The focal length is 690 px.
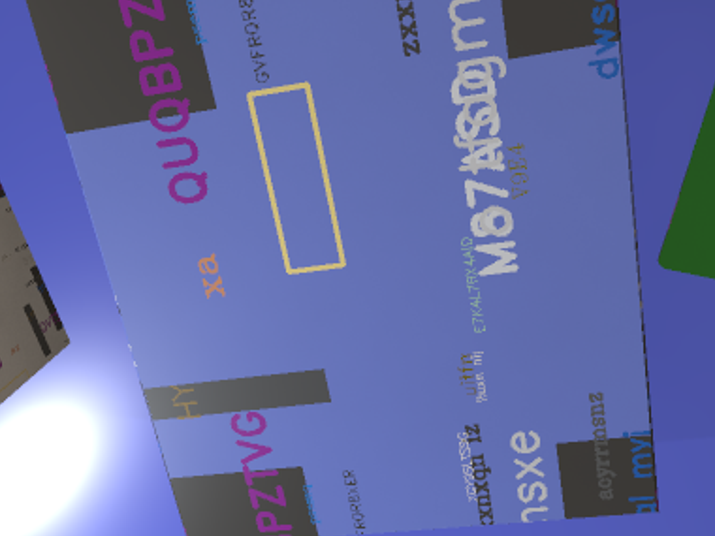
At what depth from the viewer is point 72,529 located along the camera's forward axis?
1.009ft

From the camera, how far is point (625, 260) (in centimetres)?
17.6

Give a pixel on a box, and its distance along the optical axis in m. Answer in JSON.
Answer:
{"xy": [349, 132], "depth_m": 0.173}

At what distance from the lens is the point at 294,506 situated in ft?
0.71

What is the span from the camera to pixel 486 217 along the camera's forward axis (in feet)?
0.58

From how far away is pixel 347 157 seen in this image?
0.18m

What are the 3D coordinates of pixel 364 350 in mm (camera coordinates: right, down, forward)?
(2, 23, 195)

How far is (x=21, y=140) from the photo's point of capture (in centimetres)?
24.7

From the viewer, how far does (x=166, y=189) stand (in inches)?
7.30

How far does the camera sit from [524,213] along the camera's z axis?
175 mm
